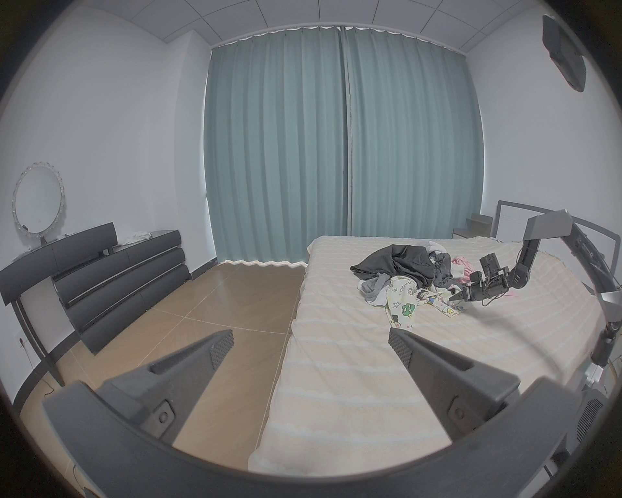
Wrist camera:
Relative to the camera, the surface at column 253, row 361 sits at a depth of 75.9 centimetres.
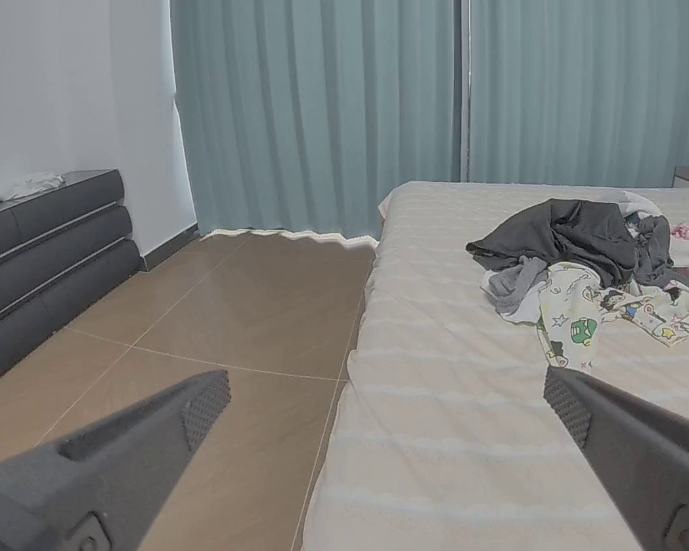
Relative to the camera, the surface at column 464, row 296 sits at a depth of 62.3 centimetres.
